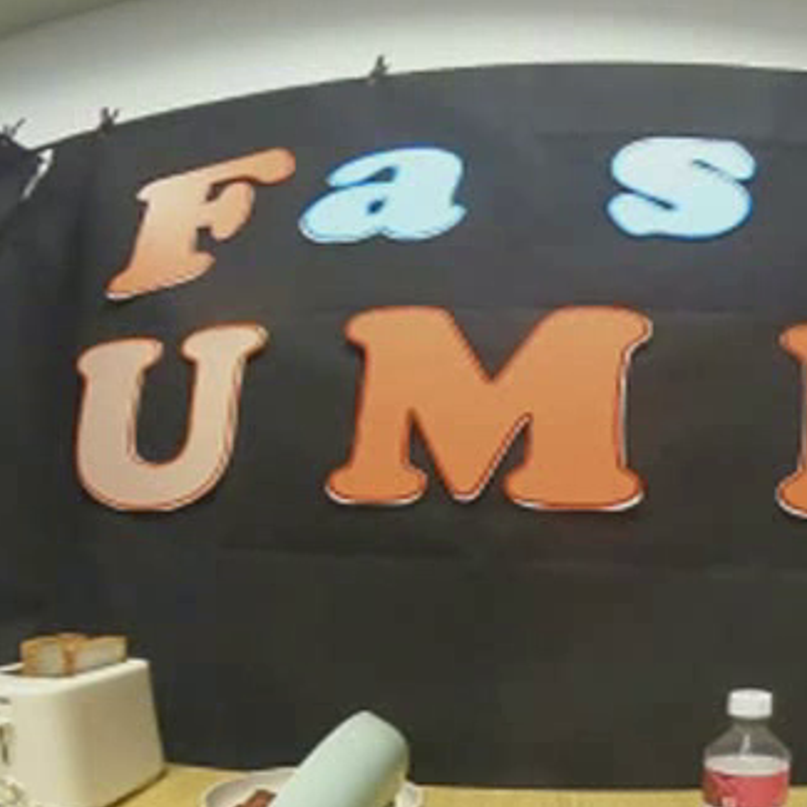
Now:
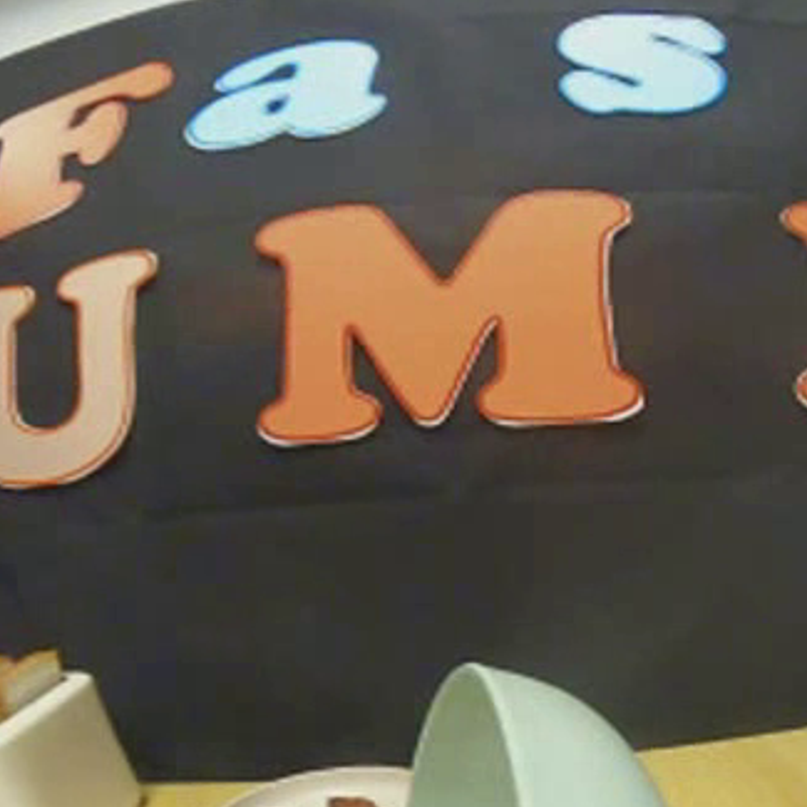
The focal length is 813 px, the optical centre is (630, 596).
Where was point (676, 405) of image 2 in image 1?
[671, 501]
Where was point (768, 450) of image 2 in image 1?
[748, 546]
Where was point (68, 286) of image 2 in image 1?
[191, 346]
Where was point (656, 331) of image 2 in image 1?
[661, 435]
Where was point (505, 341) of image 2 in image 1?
[533, 435]
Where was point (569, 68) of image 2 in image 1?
[618, 190]
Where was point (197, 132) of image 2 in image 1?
[310, 224]
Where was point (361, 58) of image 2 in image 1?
[448, 168]
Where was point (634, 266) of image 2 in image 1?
[648, 378]
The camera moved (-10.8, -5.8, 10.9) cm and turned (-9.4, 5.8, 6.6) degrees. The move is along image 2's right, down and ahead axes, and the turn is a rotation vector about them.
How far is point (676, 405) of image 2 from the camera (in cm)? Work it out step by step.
Match in image 1: (671, 501)
Lens distortion: too large to triangulate
Depth by eye: about 72.9 cm
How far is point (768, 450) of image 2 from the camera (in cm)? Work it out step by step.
Match in image 1: (748, 546)
Lens distortion: too large to triangulate
Depth by eye: about 74.7 cm
